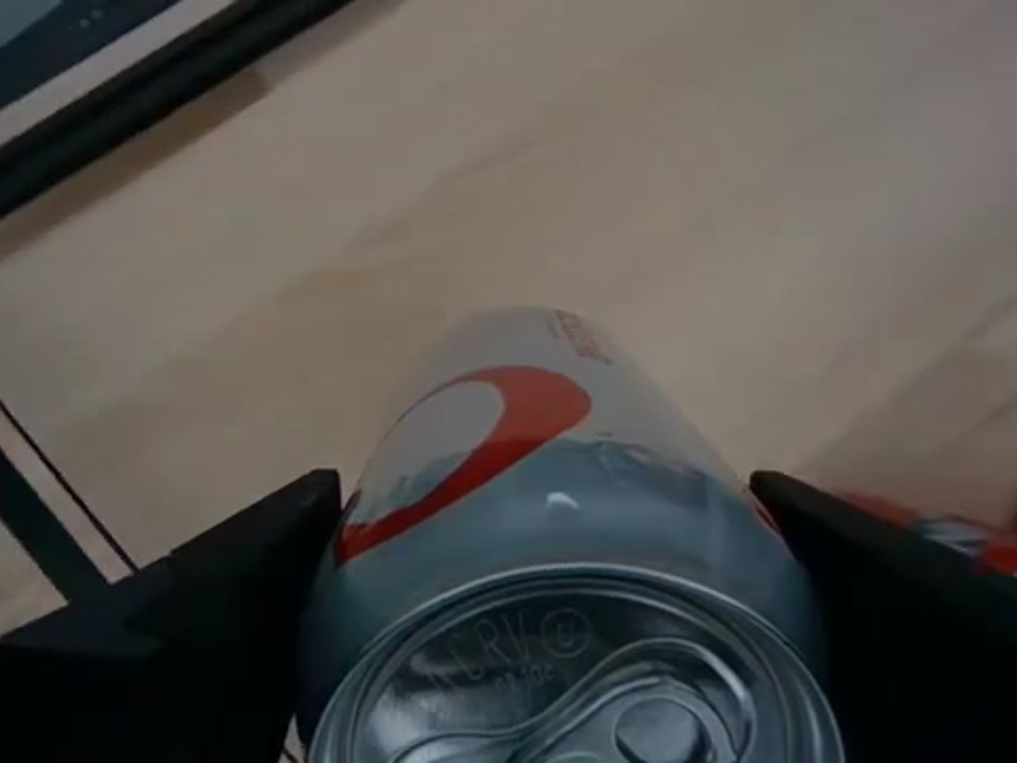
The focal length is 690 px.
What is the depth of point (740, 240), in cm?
22.4
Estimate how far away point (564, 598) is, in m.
0.07
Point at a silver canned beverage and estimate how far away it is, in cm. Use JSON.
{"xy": [560, 615], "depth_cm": 6.9}
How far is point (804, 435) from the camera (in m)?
0.23
